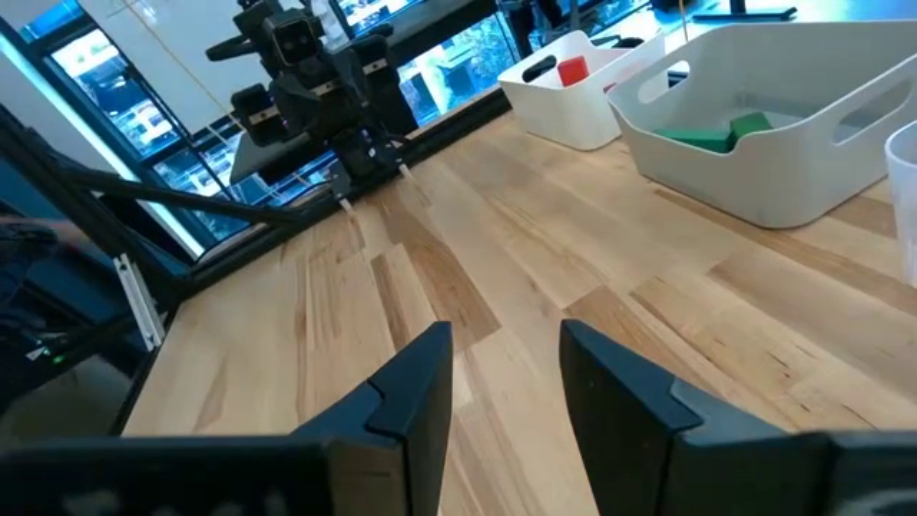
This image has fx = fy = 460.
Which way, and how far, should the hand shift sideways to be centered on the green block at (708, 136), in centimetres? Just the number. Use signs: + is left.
-19.7
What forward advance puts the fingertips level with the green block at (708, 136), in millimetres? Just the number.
316
